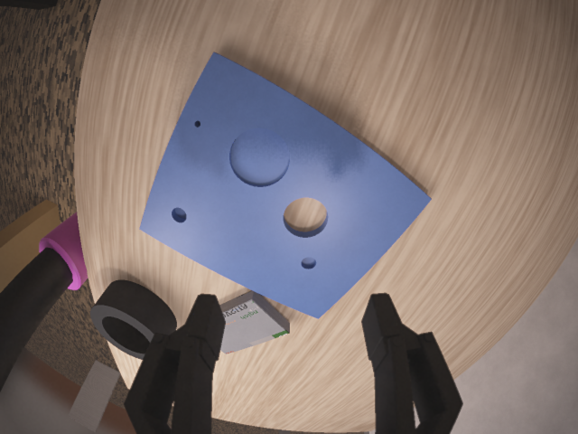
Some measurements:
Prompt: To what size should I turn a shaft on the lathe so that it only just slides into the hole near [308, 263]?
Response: around 0.6 inches

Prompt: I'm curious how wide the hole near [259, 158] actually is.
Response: around 1.8 inches

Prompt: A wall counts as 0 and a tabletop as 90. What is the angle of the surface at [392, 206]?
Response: around 90°

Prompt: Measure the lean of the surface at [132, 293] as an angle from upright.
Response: around 0°

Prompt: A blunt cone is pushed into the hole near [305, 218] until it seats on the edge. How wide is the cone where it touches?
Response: around 1.5 inches

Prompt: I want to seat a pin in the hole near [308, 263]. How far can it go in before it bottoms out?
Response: around 0.2 inches

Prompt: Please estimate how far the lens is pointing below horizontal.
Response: around 63°

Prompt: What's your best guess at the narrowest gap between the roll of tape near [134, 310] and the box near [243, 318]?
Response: around 1.1 inches

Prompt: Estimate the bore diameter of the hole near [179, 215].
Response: around 0.6 inches

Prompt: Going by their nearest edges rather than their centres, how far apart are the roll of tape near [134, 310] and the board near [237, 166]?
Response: around 3.6 inches

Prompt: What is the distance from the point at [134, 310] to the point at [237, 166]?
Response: around 8.0 inches

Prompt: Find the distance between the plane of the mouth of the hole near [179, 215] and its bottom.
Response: around 0.3 inches

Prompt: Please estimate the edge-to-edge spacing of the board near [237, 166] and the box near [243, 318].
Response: around 0.2 inches

